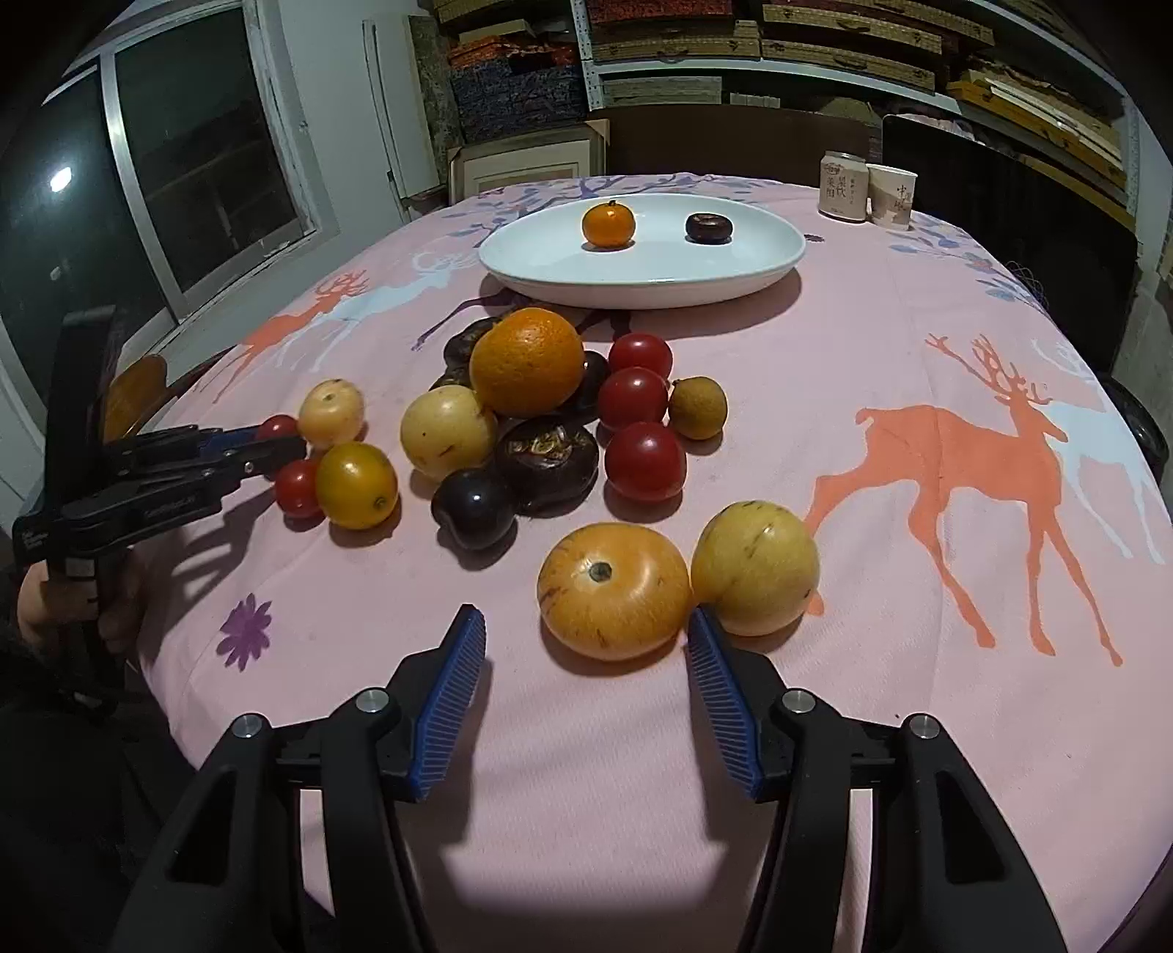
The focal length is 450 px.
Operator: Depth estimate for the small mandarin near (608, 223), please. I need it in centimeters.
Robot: 32.6 cm
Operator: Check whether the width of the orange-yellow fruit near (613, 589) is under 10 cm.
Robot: yes
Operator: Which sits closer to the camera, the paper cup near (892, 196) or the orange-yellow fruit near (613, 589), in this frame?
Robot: the orange-yellow fruit
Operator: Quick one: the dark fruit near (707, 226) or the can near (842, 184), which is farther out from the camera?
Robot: the can
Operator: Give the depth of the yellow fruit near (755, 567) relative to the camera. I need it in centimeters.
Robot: 11.0 cm
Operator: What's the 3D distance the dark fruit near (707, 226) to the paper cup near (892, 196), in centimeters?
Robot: 31.4 cm
